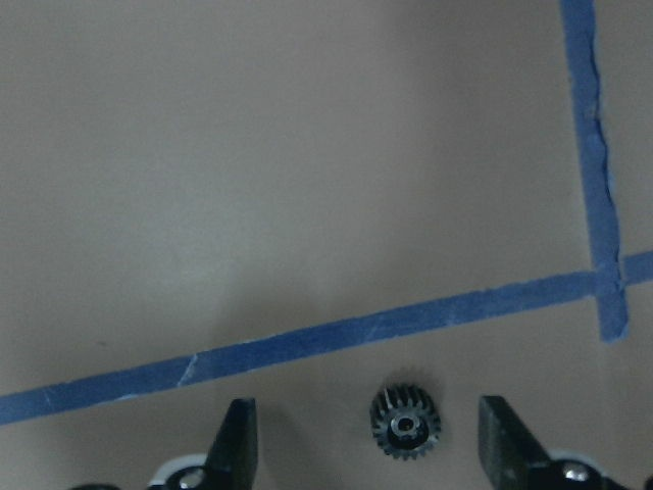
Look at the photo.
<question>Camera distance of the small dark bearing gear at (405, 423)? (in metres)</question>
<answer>0.16 metres</answer>
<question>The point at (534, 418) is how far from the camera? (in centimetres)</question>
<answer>16 centimetres</answer>
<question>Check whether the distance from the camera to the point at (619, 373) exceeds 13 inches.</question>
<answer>nope</answer>
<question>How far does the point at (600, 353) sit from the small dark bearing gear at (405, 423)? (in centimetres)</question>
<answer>7 centimetres</answer>
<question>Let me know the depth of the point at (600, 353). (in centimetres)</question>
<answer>16 centimetres</answer>
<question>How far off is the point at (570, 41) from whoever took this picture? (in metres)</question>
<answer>0.14 metres</answer>
